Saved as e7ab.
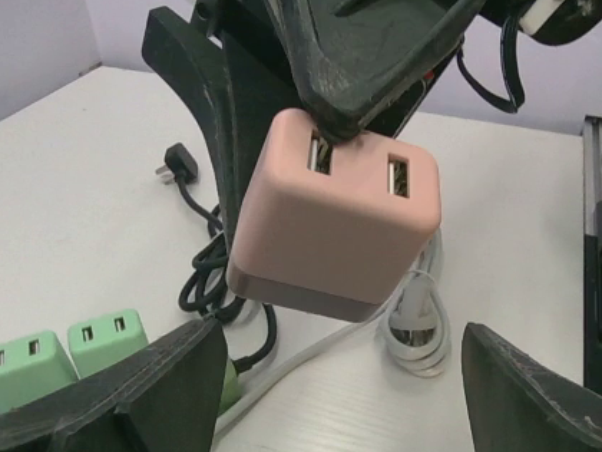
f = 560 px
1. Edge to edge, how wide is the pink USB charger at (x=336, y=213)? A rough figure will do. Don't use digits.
four centimetres
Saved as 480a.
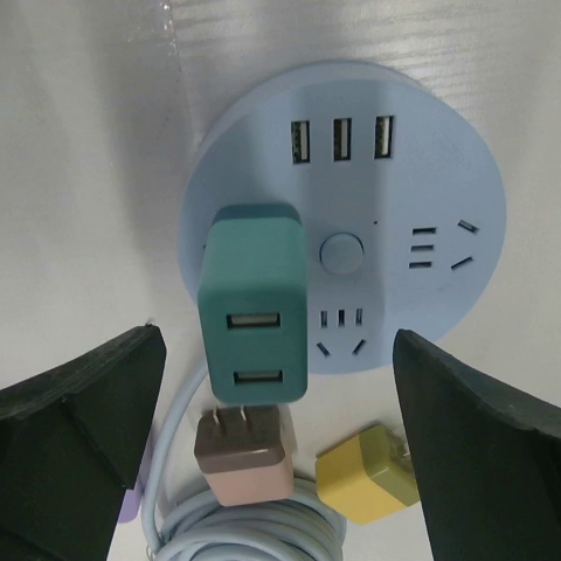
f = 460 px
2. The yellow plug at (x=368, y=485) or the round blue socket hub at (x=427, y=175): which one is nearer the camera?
the round blue socket hub
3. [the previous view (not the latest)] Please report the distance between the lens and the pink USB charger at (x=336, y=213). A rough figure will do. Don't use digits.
eleven centimetres
